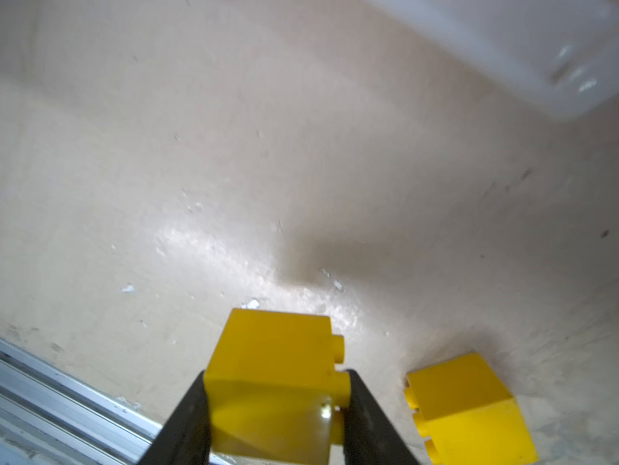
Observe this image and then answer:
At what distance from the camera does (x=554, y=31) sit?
0.304ft

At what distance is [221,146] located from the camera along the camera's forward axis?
14.3cm

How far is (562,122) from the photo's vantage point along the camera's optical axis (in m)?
0.135

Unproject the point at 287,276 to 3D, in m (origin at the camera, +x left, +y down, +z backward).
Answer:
(0.013, 0.023, -0.156)

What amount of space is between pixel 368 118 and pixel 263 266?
0.090 meters

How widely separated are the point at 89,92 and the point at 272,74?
105 millimetres

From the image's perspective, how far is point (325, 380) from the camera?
8.0cm

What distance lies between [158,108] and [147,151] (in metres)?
0.023

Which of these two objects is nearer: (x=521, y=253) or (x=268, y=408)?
(x=268, y=408)

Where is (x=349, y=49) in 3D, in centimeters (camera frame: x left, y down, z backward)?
(-1.8, -8.0, -13.2)

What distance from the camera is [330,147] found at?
141 mm

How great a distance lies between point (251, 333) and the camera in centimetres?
9.3

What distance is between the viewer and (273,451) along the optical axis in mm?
80

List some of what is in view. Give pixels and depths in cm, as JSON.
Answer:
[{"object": "yellow brick", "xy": [268, 352], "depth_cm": 8.6}]

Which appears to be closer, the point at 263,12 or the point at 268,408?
the point at 268,408

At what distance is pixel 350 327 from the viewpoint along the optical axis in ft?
0.523

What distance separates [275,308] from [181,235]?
2.70 inches

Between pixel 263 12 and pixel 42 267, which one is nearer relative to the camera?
pixel 263 12
